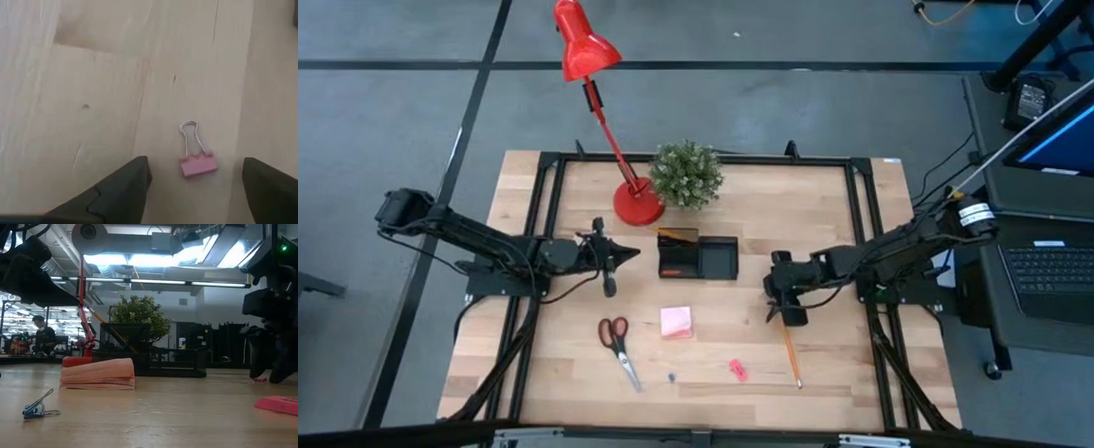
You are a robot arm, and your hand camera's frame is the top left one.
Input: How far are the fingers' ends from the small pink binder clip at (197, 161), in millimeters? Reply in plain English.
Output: The small pink binder clip at (197, 161) sits 7 millimeters from the gripper's fingertips.
